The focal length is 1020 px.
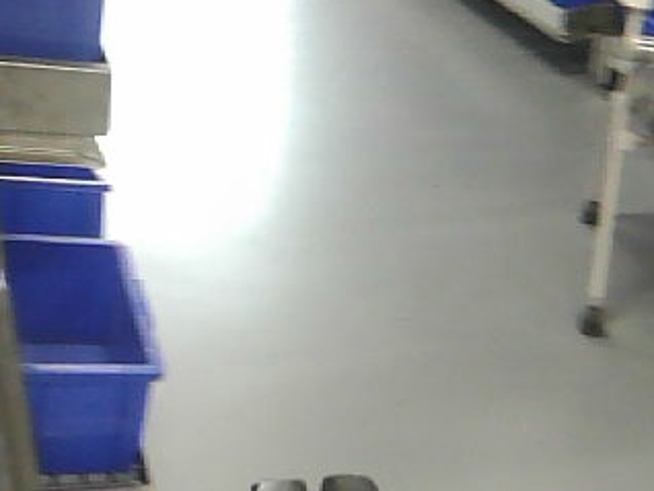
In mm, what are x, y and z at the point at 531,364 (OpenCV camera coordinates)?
(390, 228, 1936)

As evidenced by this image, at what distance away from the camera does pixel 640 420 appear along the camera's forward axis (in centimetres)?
180.1

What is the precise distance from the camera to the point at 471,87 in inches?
129.46

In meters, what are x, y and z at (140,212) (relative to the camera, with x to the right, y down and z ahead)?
(-0.447, -0.079, 2.444)

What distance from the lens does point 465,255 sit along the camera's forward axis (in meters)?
2.308

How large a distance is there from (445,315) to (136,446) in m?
0.949

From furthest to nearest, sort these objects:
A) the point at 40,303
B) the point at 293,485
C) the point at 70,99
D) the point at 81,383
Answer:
the point at 40,303 > the point at 81,383 > the point at 70,99 > the point at 293,485

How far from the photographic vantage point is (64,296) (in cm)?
150.5

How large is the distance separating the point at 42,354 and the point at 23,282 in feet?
0.370

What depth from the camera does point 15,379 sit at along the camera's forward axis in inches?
41.80

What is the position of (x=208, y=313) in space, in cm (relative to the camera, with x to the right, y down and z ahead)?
(-23.9, 13.8, 204.9)

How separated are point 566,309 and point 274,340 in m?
0.620

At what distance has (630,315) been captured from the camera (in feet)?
6.920

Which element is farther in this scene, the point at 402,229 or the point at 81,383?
the point at 402,229

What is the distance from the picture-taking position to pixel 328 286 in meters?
2.164

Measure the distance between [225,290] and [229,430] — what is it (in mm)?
470

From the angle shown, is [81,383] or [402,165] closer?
[81,383]

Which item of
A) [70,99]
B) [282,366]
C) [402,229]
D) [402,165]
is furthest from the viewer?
[402,165]

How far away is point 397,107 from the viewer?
10.236 feet

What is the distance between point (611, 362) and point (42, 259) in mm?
1092

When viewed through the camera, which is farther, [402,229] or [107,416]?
[402,229]

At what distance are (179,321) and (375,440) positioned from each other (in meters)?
0.520

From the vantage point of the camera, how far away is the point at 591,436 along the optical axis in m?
1.749
